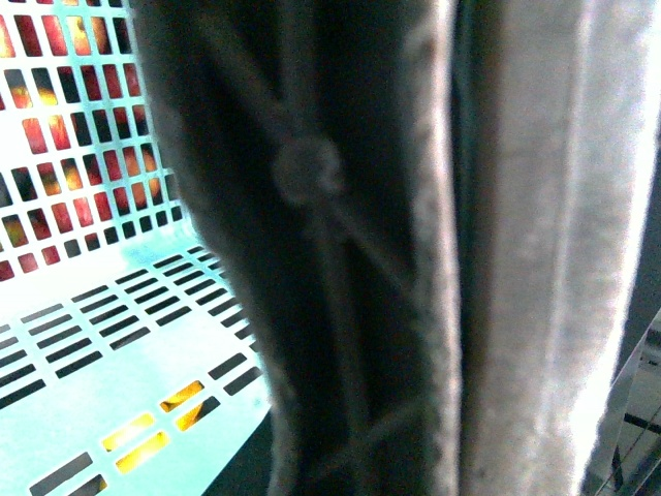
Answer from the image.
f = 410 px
The distance between the lens and the surface at column 87, row 98 is 24 cm.
The distance between the lens and the surface at column 107, row 177 is 27 cm.
The distance between the lens and the surface at column 71, row 353 is 22 cm.
The distance between the lens and the surface at column 87, row 150 is 25 cm.
The distance between the lens and the surface at column 56, row 225 is 26 cm.
The distance between the lens and the surface at column 98, row 183 is 27 cm.
From the viewpoint of this photo, the surface at column 172, row 288 is 27 cm away.
The distance of the surface at column 87, row 150 from the surface at column 71, row 353 is about 12 cm.
